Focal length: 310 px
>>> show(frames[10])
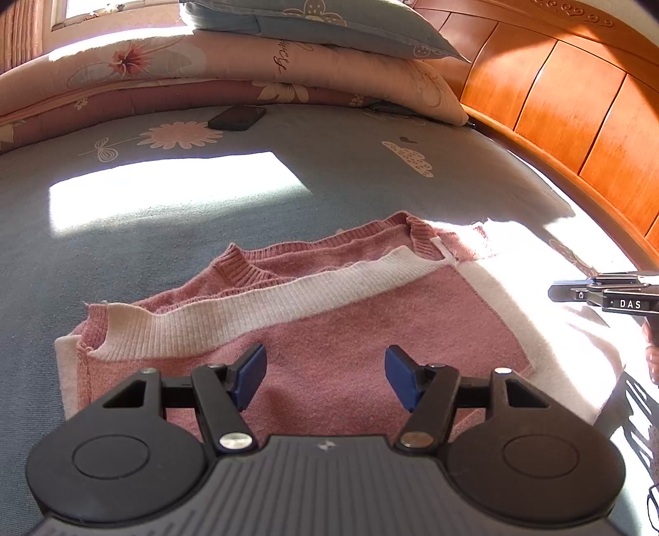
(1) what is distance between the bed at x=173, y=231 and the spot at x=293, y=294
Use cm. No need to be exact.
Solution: Around 14 centimeters.
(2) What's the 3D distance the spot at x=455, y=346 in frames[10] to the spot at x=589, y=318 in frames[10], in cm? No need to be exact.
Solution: roughly 24 centimeters
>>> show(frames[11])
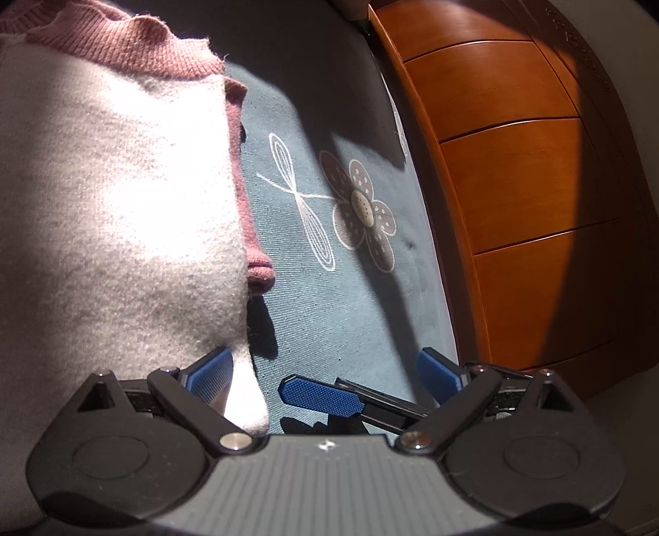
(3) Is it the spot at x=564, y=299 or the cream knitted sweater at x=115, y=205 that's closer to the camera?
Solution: The cream knitted sweater at x=115, y=205 sits closer.
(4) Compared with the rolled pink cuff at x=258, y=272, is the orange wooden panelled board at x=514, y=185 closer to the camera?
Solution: No
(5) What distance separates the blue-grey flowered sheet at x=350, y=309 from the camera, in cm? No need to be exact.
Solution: About 28 centimeters from the camera.
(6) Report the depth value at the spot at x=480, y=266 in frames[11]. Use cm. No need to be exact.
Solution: Looks like 58 centimeters.
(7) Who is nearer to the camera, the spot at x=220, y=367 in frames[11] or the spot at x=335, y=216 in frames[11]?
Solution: The closer one is the spot at x=220, y=367 in frames[11].
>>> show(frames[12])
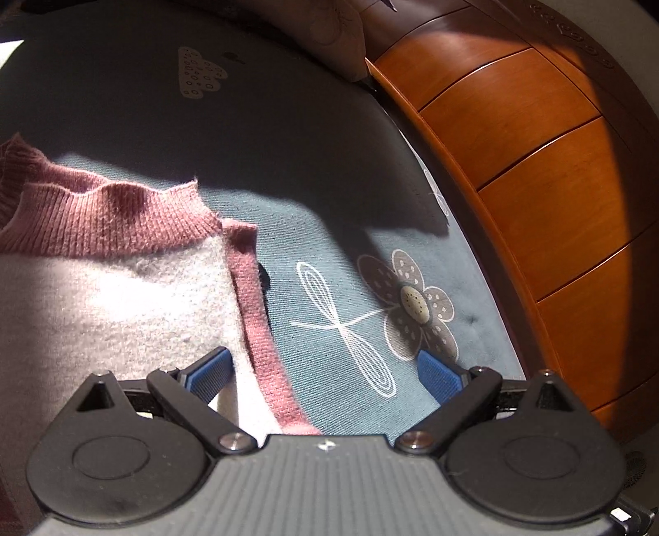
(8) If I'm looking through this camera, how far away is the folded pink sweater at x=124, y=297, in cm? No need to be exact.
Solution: 13 centimeters or so.
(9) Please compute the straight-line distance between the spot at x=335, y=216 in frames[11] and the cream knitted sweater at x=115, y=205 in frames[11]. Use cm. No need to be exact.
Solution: The distance is about 22 centimeters.
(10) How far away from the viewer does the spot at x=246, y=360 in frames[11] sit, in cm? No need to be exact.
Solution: About 15 centimeters from the camera.
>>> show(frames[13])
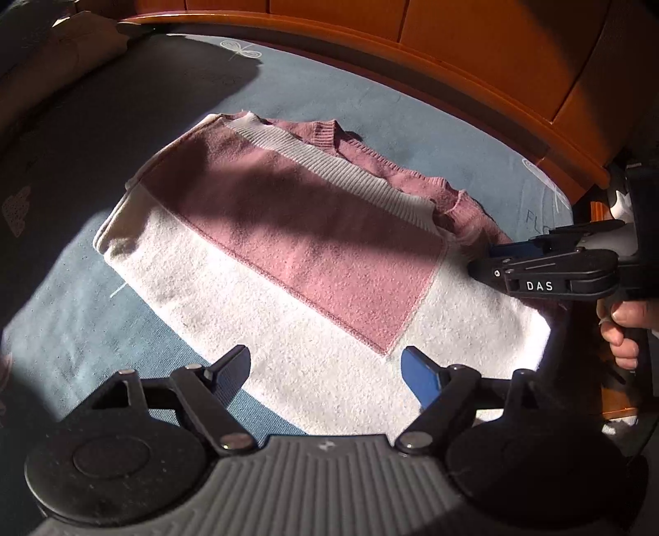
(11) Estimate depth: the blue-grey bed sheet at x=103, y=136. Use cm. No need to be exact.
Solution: Depth: 37 centimeters.
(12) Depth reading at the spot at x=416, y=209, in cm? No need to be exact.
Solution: The spot at x=416, y=209 sits about 31 centimeters away.
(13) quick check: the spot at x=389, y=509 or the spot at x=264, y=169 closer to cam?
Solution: The spot at x=389, y=509 is nearer.
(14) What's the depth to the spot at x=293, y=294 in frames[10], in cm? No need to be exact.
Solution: The spot at x=293, y=294 in frames[10] sits about 23 centimeters away.
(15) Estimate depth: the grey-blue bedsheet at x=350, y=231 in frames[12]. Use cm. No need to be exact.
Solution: Depth: 32 centimeters.
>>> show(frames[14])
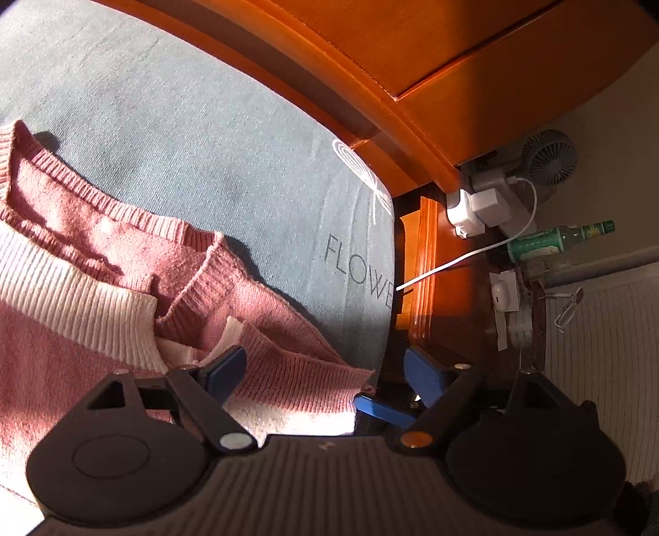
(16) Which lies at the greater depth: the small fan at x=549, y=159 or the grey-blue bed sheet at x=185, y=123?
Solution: the small fan
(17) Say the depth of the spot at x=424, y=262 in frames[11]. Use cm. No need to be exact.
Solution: It's 51 centimeters away.
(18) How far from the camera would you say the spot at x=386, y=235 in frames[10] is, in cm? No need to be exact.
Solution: 31 centimeters or so.
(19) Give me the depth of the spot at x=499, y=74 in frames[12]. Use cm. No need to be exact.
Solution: Depth: 53 centimeters.
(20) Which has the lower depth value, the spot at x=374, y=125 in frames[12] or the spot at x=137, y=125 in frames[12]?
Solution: That would be the spot at x=137, y=125 in frames[12].
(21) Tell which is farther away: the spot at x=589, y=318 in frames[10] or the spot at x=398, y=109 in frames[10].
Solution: The spot at x=398, y=109 in frames[10] is farther.
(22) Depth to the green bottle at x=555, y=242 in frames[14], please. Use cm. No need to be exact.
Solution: 42 centimeters.
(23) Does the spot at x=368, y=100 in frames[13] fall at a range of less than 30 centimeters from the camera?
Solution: No
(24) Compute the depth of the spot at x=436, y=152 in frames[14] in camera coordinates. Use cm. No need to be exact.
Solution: Maybe 29 centimeters.
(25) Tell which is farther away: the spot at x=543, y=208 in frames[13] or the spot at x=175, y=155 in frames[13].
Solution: That's the spot at x=543, y=208 in frames[13].
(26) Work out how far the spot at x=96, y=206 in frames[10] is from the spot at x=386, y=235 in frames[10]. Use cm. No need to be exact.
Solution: Around 33 centimeters, point to point.
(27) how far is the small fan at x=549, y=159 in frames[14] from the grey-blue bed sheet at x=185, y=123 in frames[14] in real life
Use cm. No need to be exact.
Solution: ~48 centimeters
